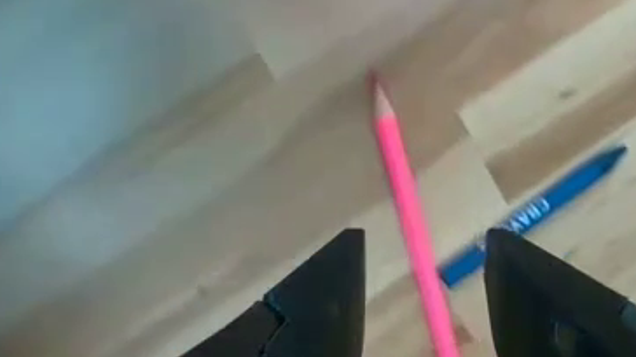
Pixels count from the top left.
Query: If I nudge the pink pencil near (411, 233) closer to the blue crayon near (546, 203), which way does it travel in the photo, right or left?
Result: right
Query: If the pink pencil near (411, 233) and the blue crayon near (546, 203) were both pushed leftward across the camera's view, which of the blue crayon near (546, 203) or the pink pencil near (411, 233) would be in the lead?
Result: the pink pencil
